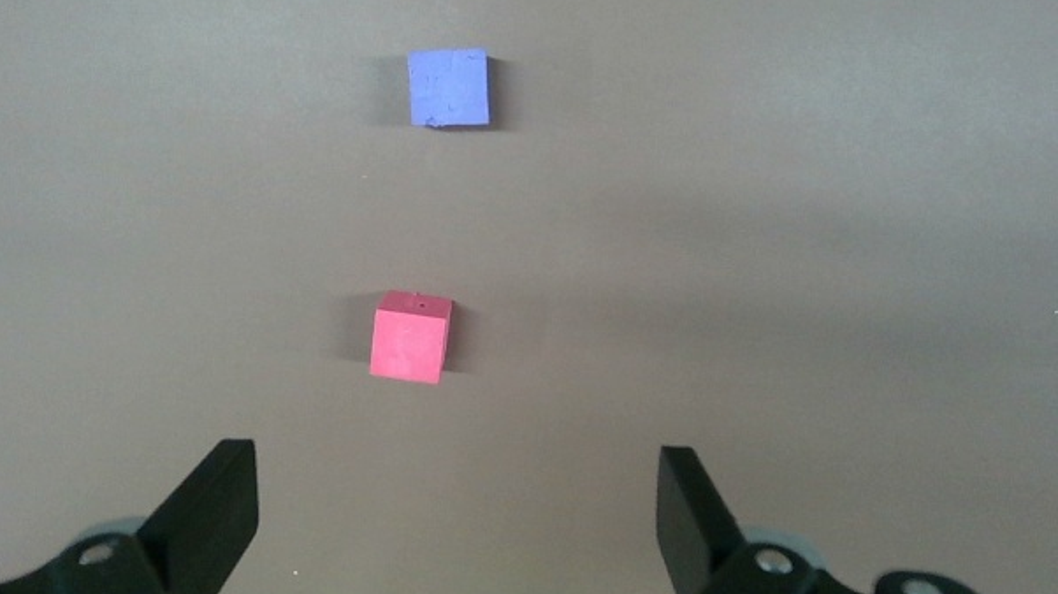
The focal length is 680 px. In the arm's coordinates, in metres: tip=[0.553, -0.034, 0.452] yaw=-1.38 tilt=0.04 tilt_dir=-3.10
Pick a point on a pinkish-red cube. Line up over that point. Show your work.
Pinkish-red cube: at (412, 320)
Spot straight below the gripper: (493, 233)
Error right in the image: about -0.069 m
Error up in the image: about -0.065 m
Image right, in the arm's axes = (cos(yaw), sin(yaw)) = (cos(-1.38), sin(-1.38)) = (0.190, -0.982)
Image up, in the arm's axes = (-sin(yaw), cos(yaw)) = (0.982, 0.190)
Move = error right * image right + error up * image up = -0.069 * (0.190, -0.982) + (-0.065) * (0.982, 0.190) = (-0.077, 0.055) m
Goal = tip + move = (0.553, -0.034) + (-0.077, 0.055) = (0.476, 0.021) m
Distance to move = sqrt((-0.077)^2 + 0.055^2) = 0.095 m
Lined up before moving (within 0.02 m)? 0.095 >= 0.02, so no
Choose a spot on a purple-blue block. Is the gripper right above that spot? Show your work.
Purple-blue block: at (447, 78)
Spot straight below the gripper: (493, 233)
Error right in the image: about -0.031 m
Error up in the image: about 0.133 m
Image right, in the arm's axes = (cos(yaw), sin(yaw)) = (cos(-1.38), sin(-1.38)) = (0.190, -0.982)
Image up, in the arm's axes = (-sin(yaw), cos(yaw)) = (0.982, 0.190)
Move = error right * image right + error up * image up = -0.031 * (0.190, -0.982) + 0.133 * (0.982, 0.190) = (0.125, 0.056) m
Goal = tip + move = (0.553, -0.034) + (0.125, 0.056) = (0.678, 0.022) m
Distance to move = sqrt(0.125^2 + 0.056^2) = 0.137 m
Lined up (within 0.02 m)? 0.137 >= 0.02, so no
